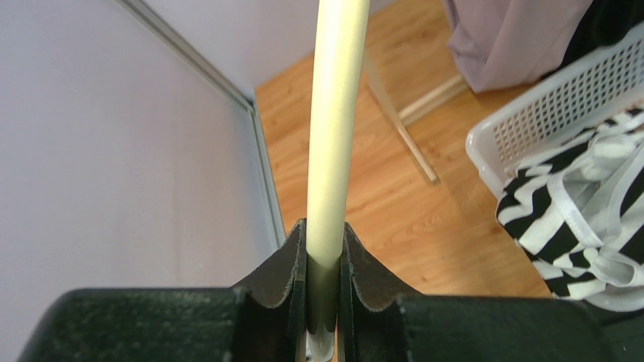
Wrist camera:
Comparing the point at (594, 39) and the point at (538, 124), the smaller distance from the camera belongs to the point at (594, 39).
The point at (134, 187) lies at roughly 455 millimetres from the camera.
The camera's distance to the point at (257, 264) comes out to 615 millimetres.
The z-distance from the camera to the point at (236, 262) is 568 millimetres.
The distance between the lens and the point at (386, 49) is 729 millimetres.
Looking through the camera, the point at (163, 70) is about 646 millimetres away.
